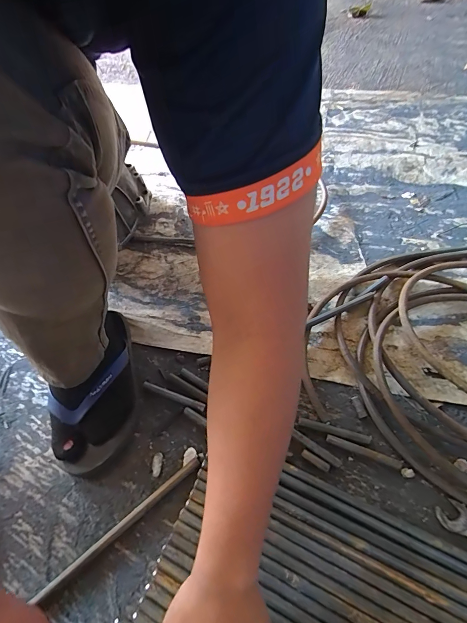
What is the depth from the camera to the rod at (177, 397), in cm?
46.1
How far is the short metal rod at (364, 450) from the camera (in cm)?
40.2
